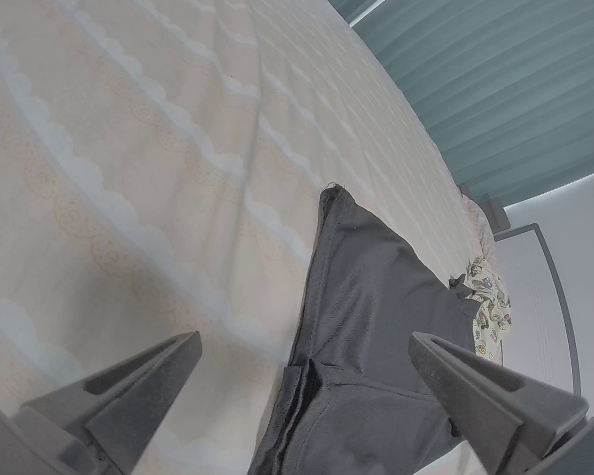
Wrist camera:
In this photo, of point <268, 417> and point <166, 46>, the more distant one is point <166, 46>.
Between point <220, 303> and point <146, 335>, the lens is nearest to point <146, 335>.
From the viewpoint of this photo, point <449, 189> is 91 cm away.
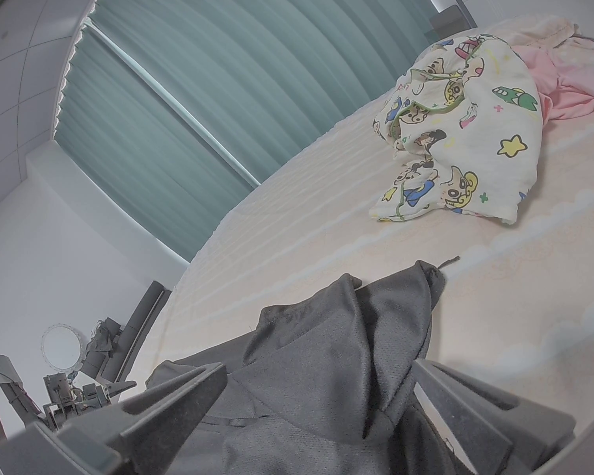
In this photo, of point <142, 262> and point <169, 318>, the more distant one is point <142, 262>.
Between point <297, 236> and point <365, 292>, the lens is nearest to point <365, 292>.
From the viewpoint of this photo, point <172, 197> is 191 cm away.
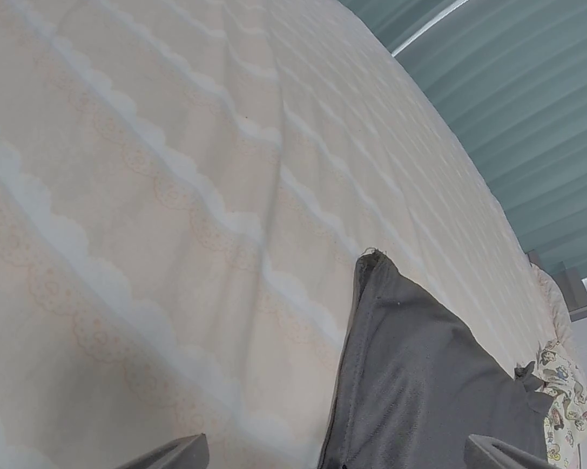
In this photo, of point <545, 99> and point <335, 186>, the more distant one is point <545, 99>.
Between point <573, 314> and point <445, 314>, the lens is nearest to point <445, 314>.
From the viewpoint of this photo, point <355, 228> is 25 cm away.
